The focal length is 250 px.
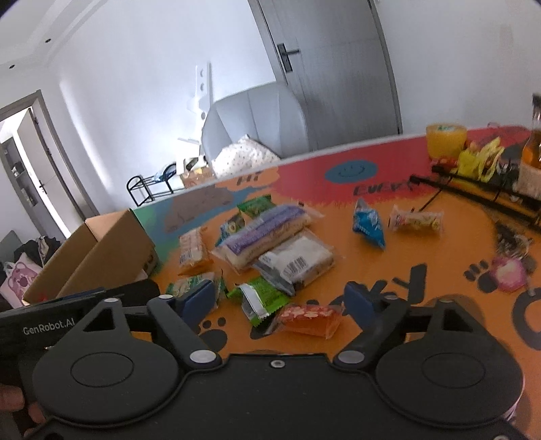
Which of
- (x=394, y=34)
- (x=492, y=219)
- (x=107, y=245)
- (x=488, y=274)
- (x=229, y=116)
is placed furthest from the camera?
(x=394, y=34)

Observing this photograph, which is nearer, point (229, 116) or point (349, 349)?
point (349, 349)

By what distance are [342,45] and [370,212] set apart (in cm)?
178.0

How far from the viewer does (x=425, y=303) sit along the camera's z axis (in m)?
0.186

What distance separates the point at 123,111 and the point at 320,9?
1910mm

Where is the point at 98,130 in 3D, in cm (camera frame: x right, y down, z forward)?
(-186.5, -96.5, 201.3)

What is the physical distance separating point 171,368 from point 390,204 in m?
0.321

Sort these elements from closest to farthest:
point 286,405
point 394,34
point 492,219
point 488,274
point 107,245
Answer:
point 286,405 < point 488,274 < point 492,219 < point 107,245 < point 394,34

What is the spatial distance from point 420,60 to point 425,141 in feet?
3.273

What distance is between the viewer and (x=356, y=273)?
0.791 feet

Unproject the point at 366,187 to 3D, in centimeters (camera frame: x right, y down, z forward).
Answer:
(13.3, -5.4, 36.3)

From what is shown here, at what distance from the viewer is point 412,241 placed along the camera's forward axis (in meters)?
0.249

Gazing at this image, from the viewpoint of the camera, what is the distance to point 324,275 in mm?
254

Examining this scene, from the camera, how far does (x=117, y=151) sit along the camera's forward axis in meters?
2.145

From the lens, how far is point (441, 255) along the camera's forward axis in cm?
21.8

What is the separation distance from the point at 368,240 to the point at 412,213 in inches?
2.33

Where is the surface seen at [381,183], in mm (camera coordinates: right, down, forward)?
(158, -61, 360)

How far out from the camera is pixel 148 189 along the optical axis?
2.388 m

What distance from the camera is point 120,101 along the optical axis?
1826mm

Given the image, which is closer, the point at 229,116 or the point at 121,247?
the point at 121,247

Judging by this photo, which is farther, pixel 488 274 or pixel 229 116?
pixel 229 116

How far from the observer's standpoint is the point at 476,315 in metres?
0.154
